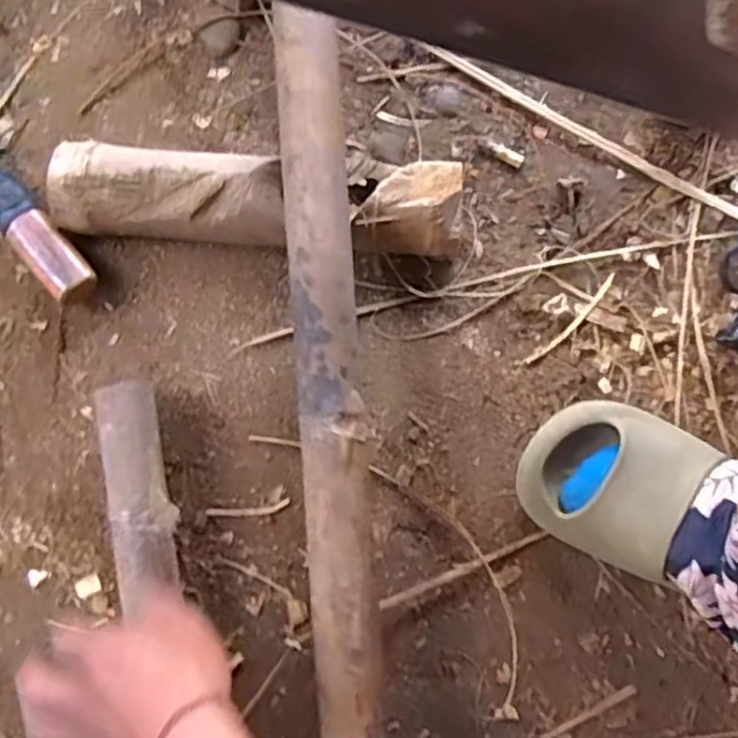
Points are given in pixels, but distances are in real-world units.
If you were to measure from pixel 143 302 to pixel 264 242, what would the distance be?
11.2 cm

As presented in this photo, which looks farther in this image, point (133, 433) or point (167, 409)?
point (167, 409)

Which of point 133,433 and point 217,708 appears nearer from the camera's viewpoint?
point 217,708

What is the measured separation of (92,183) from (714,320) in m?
0.505

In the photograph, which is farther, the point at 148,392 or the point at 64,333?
the point at 64,333

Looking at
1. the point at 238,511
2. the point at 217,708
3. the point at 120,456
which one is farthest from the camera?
the point at 238,511

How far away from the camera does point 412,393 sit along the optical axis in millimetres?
556

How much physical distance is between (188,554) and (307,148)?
1.024 ft

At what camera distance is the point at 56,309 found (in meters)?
0.568

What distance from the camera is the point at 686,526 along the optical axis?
1.633ft

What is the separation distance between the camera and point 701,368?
1.866 feet

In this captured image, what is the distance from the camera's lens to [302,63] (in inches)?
19.25

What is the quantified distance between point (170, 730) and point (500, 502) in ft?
0.960

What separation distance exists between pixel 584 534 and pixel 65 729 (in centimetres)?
35.4

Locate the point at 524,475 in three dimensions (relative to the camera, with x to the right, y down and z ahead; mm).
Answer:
(114, 77, 522)

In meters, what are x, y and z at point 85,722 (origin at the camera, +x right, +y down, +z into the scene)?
(-0.147, 0.183, 0.375)

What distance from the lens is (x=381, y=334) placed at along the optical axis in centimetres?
55.8

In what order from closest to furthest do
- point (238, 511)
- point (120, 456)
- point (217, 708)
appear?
point (217, 708)
point (120, 456)
point (238, 511)

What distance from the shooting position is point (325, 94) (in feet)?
1.584

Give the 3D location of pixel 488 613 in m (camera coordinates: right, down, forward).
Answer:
(0.088, 0.180, 0.534)

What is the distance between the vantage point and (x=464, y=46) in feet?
1.292

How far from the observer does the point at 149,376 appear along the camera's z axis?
558 mm

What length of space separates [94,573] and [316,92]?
0.390 metres
